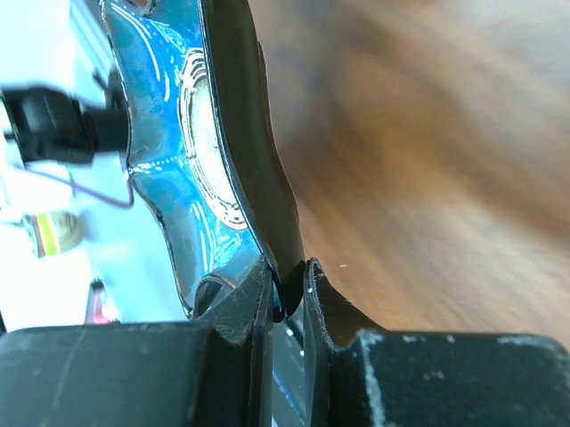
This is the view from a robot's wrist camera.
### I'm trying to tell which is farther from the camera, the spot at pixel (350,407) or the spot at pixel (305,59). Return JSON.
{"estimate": "spot at pixel (305,59)"}

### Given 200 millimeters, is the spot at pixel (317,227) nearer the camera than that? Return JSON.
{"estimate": false}

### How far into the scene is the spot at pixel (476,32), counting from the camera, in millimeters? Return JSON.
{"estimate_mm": 183}

